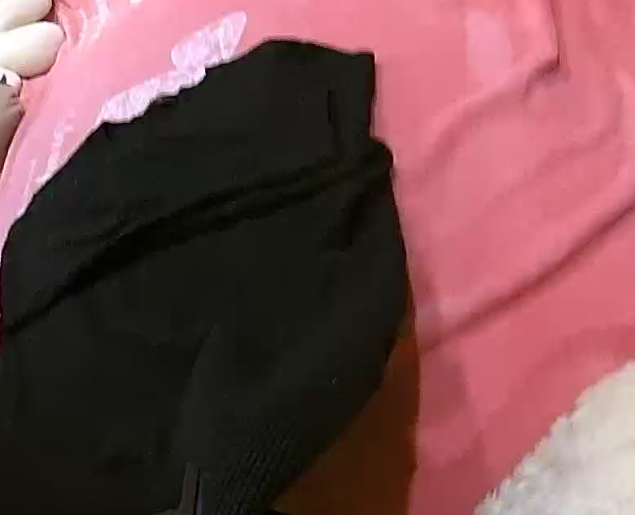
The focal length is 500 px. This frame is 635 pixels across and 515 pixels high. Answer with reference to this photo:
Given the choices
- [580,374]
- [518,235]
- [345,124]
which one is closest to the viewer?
[580,374]

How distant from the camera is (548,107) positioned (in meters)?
0.354

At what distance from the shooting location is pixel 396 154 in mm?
357

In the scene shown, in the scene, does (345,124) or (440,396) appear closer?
(440,396)

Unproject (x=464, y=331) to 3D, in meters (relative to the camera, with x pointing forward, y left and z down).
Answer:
(0.276, -0.084, 0.039)

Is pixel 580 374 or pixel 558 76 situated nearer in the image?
pixel 580 374

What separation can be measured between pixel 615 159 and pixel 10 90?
0.932 meters

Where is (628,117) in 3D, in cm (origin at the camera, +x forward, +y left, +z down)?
(36.7, -27.4, -13.3)

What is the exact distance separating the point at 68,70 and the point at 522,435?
923mm

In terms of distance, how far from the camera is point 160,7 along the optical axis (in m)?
0.743

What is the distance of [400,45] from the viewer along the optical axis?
439 millimetres

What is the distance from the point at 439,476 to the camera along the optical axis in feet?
0.800

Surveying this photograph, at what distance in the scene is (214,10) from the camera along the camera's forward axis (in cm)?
61.3

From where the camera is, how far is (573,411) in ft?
0.734

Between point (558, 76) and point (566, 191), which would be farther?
point (558, 76)

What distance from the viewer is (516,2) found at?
1.450 ft

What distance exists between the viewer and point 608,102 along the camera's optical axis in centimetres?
37.3

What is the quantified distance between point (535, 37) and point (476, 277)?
28.0 centimetres

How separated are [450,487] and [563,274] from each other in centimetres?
14.0

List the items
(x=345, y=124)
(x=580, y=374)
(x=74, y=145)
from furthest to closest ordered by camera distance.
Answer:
(x=74, y=145) → (x=345, y=124) → (x=580, y=374)

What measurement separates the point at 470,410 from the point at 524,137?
0.201 meters

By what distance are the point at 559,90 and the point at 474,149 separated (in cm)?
11.8

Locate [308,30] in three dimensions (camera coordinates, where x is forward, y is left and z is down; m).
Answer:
(0.498, 0.000, -0.243)
